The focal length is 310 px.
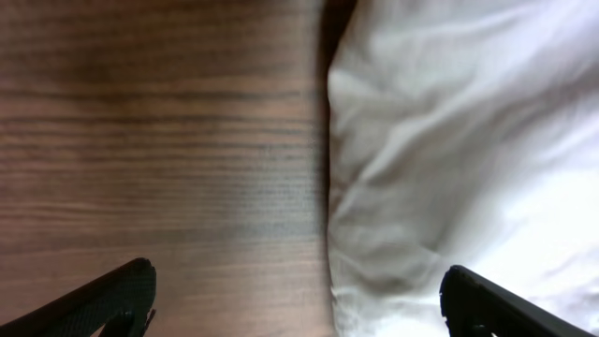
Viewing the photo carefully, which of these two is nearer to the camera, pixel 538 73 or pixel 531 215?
pixel 538 73

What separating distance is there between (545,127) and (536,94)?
0.067ft

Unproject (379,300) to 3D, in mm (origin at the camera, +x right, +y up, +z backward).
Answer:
(52, -86, -199)

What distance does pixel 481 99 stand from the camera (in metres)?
0.134

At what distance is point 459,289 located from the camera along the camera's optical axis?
3.37 inches

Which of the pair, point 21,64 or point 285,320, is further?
point 285,320

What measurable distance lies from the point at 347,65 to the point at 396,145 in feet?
0.146

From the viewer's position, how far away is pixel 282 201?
151 mm

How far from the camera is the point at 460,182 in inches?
6.12

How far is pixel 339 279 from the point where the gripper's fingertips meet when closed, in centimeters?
9.8

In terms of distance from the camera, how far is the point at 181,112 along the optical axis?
123 mm

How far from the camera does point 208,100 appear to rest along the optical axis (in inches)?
4.80

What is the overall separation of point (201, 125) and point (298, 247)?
0.084 metres

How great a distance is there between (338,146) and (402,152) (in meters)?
0.032

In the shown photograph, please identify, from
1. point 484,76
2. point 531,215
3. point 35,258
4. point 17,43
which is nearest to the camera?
point 17,43

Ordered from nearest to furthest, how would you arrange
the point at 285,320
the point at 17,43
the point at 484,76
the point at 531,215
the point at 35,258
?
the point at 17,43, the point at 484,76, the point at 35,258, the point at 531,215, the point at 285,320

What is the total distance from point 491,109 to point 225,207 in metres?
0.132

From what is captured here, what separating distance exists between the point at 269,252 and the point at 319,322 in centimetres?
7.5

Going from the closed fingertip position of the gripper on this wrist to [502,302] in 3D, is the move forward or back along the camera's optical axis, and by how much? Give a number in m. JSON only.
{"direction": "back", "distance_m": 0.027}

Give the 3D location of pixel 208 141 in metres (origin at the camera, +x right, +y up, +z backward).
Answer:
(-0.040, 0.012, -0.131)

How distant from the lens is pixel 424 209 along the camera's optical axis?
0.162 metres

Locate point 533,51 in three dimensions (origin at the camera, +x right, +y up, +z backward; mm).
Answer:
(97, 49, -125)

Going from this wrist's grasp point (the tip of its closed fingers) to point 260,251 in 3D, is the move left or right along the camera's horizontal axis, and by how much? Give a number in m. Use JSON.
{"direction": "left", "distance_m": 0.021}

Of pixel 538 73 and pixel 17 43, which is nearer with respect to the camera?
pixel 17 43

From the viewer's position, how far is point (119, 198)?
0.141 metres

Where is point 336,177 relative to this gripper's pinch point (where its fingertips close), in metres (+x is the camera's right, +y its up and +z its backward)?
(0.018, 0.030, -0.051)

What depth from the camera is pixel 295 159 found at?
0.140m
